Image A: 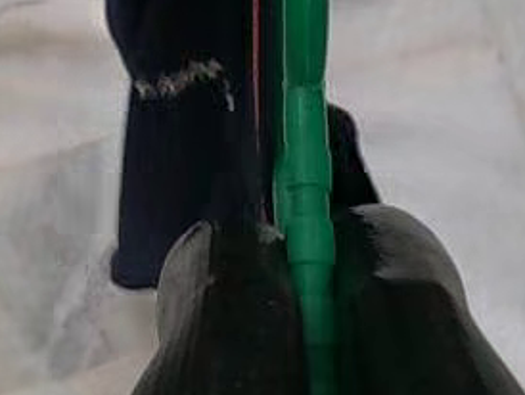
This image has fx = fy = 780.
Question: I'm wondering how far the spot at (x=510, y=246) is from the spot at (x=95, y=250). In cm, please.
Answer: 43.0 centimeters

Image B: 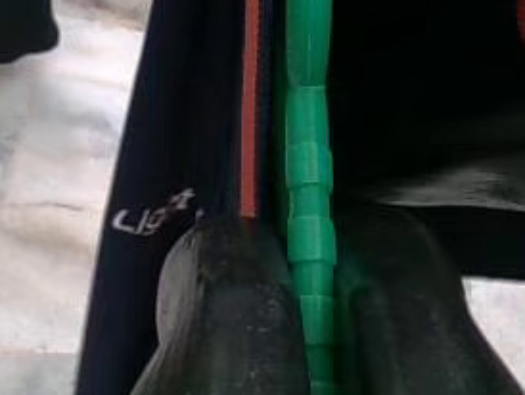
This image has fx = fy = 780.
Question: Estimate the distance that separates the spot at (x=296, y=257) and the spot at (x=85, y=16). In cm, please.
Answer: 116.1 centimeters

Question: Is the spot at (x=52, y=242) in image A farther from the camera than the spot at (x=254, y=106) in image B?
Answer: yes

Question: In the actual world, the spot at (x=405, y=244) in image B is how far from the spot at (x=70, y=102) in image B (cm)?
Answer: 103.8 centimeters

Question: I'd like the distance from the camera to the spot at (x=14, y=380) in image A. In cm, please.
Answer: 77.7 centimeters

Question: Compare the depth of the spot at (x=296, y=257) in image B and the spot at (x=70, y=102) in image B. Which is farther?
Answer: the spot at (x=70, y=102) in image B

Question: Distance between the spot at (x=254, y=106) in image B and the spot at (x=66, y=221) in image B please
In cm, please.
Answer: 90.0 centimeters

